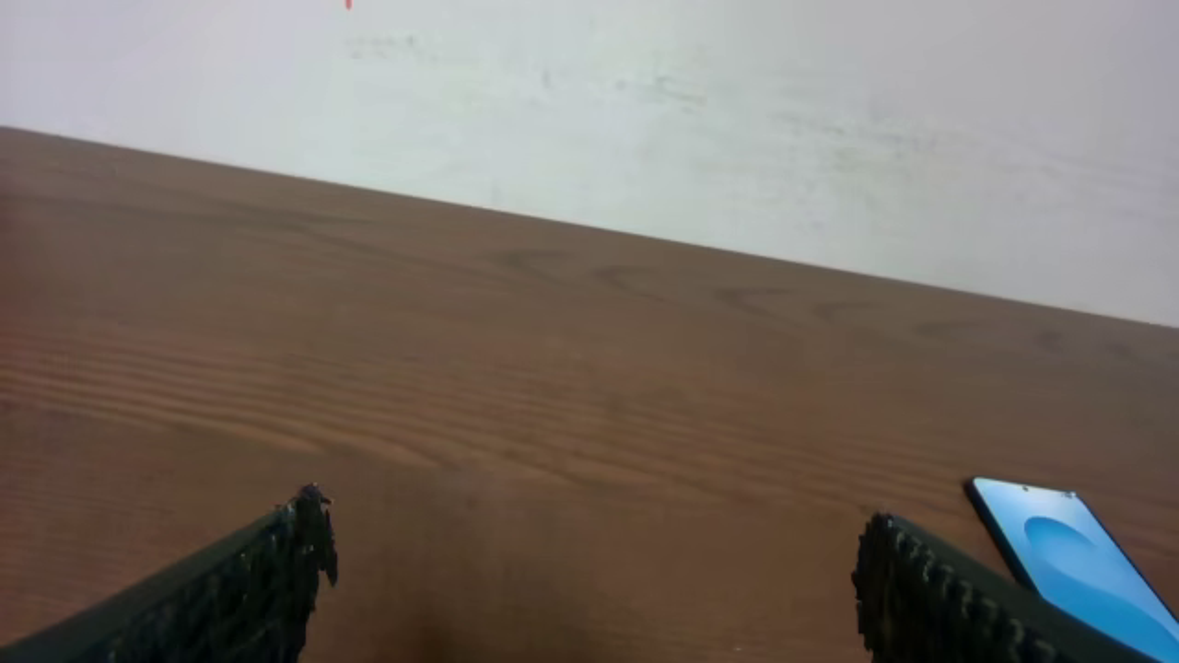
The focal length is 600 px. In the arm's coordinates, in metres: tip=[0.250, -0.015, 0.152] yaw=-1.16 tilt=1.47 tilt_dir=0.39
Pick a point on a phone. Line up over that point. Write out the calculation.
Phone: at (1071, 564)
Going straight down, the gripper lands: below the image
Error right in the image ≈ 0.297 m
Error up in the image ≈ 0.148 m
Image right, in the arm's axes = (cos(yaw), sin(yaw)) = (cos(-1.16), sin(-1.16)) = (0.399, -0.917)
Image up, in the arm's axes = (-sin(yaw), cos(yaw)) = (0.917, 0.399)
Move = error right * image right + error up * image up = 0.297 * (0.399, -0.917) + 0.148 * (0.917, 0.399) = (0.254, -0.213) m
Target = tip + move = (0.250, -0.015) + (0.254, -0.213) = (0.504, -0.228) m
Distance to move = sqrt(0.254^2 + (-0.213)^2) = 0.331 m
Already lined up (within 0.02 m)? 0.331 >= 0.02, so no
